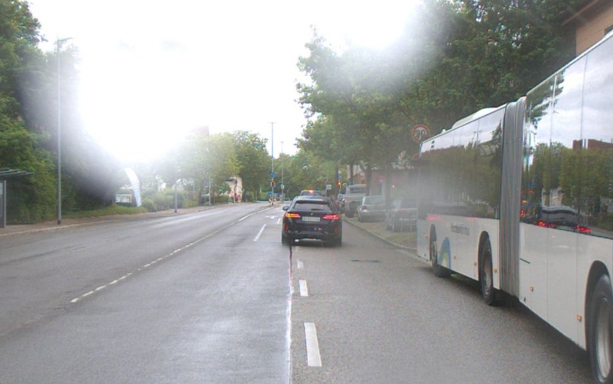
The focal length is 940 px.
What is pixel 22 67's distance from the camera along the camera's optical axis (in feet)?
188

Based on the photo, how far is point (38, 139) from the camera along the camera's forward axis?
54.0 meters

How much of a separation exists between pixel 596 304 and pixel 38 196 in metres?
50.7

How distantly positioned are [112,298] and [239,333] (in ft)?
12.6

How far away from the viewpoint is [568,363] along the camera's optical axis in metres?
8.55

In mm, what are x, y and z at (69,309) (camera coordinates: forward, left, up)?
(11814, 2963, -1404)

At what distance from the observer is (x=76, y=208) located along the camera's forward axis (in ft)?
220

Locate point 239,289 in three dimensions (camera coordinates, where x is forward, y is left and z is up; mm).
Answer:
(15068, 1075, -1483)

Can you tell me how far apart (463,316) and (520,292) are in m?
0.77

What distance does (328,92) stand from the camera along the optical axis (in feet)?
149

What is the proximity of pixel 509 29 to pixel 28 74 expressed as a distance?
36.6m

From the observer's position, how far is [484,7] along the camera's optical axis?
94.3 feet

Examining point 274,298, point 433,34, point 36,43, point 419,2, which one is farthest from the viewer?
point 36,43

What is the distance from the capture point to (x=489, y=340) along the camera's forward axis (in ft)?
32.2

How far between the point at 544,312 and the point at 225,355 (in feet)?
11.3

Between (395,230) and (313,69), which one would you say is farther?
(313,69)

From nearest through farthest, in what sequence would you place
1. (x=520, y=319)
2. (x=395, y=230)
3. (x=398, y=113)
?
(x=520, y=319), (x=398, y=113), (x=395, y=230)

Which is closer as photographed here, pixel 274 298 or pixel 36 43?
pixel 274 298

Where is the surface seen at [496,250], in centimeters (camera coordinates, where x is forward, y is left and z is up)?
(1332, -268, -79)

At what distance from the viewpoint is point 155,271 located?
60.6ft

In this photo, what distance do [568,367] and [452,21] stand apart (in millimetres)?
22176

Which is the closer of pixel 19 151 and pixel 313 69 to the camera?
pixel 313 69

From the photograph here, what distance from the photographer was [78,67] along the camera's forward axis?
61.1 meters
